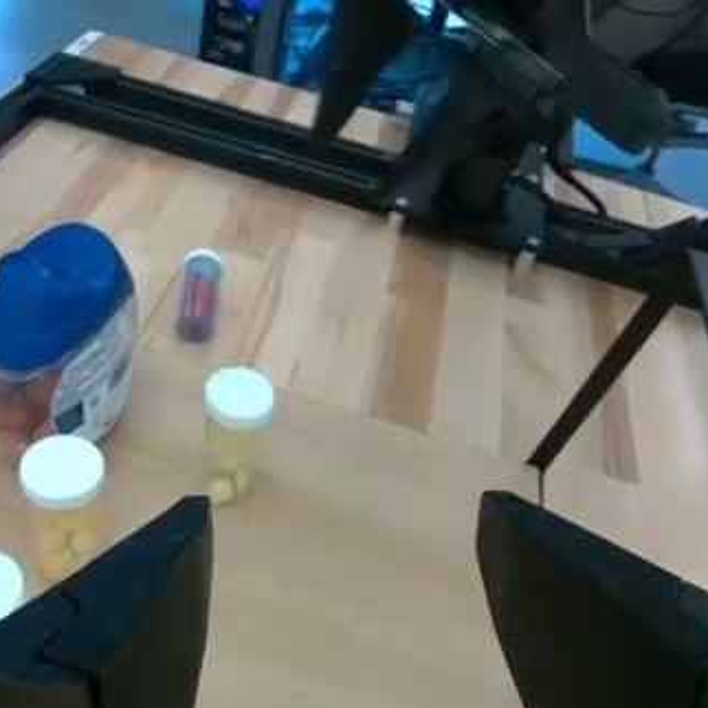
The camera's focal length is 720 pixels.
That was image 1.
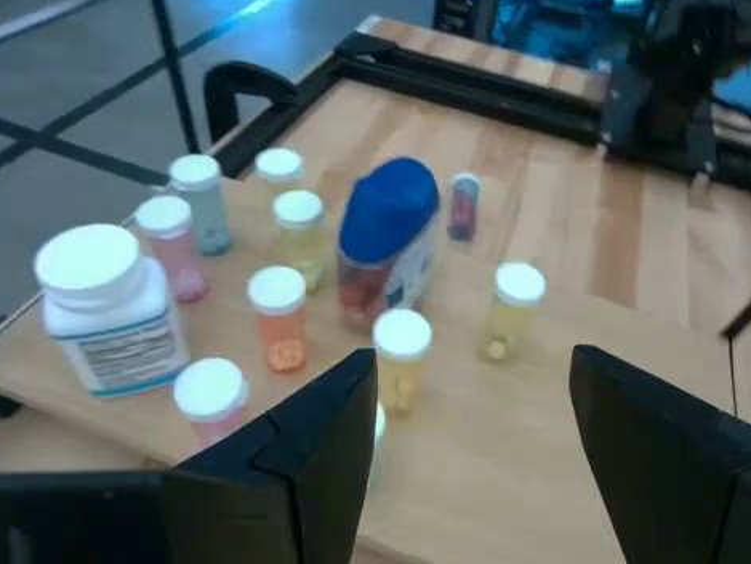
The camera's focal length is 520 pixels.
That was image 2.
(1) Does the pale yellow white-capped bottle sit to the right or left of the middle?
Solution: Right.
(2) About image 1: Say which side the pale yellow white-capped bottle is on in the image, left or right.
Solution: Left.
